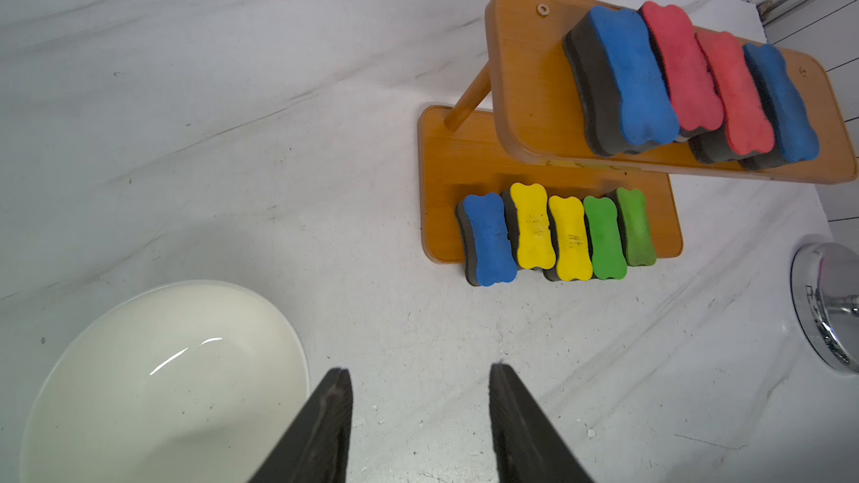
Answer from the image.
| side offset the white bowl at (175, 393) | left by 15.2 centimeters |
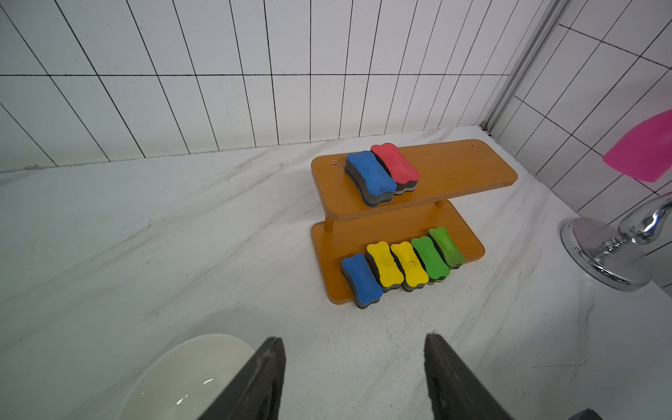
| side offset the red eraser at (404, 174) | right by 6.8 centimeters |
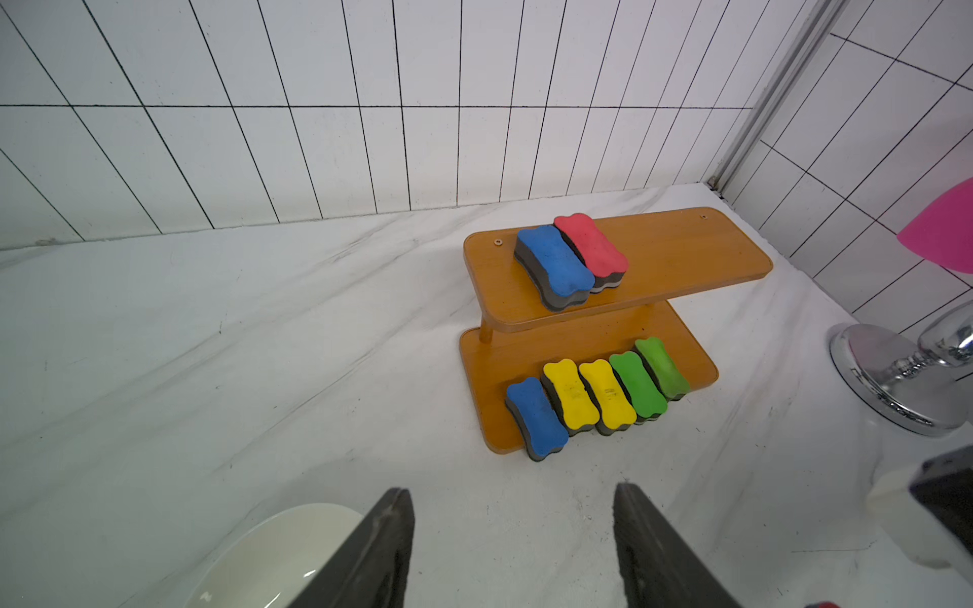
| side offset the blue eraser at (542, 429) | right by 3.6 centimeters |
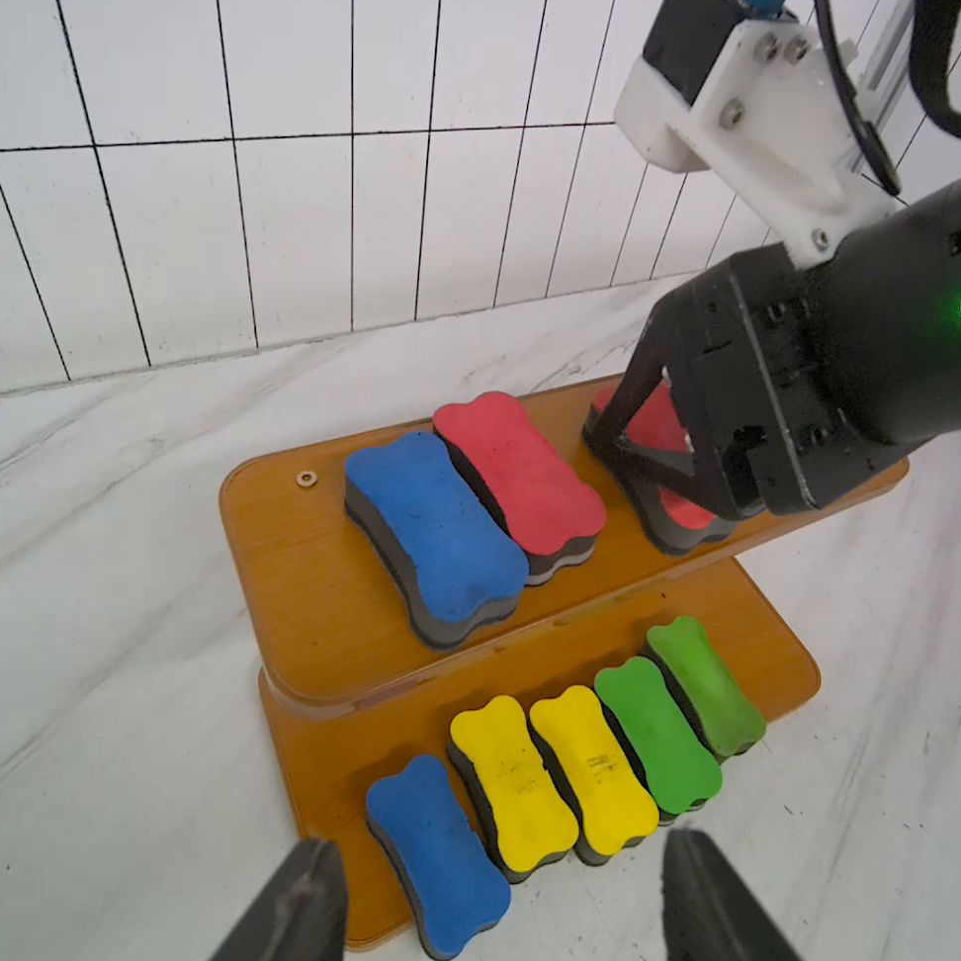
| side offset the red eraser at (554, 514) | right by 2.3 centimeters |
